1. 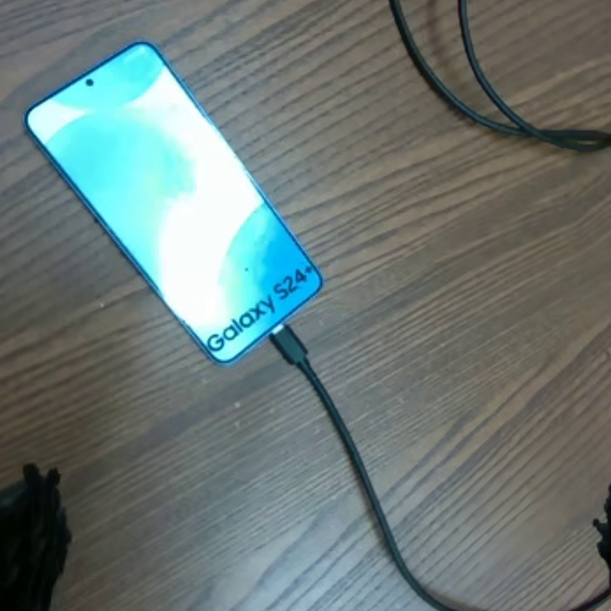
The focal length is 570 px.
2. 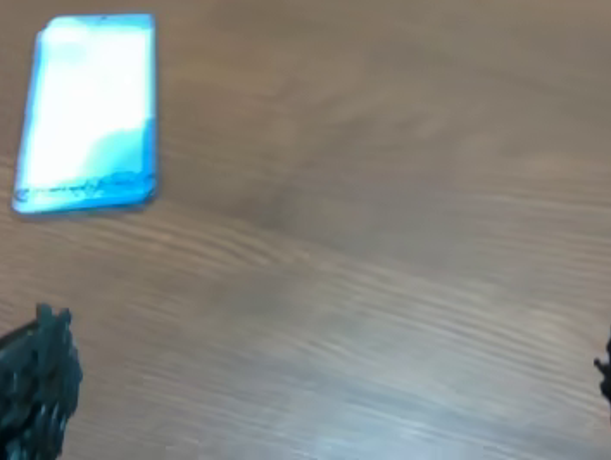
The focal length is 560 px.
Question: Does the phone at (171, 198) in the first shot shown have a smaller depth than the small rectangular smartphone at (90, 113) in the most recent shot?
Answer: yes

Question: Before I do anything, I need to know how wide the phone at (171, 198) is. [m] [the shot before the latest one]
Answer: 0.075

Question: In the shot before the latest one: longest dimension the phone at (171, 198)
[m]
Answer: 0.156

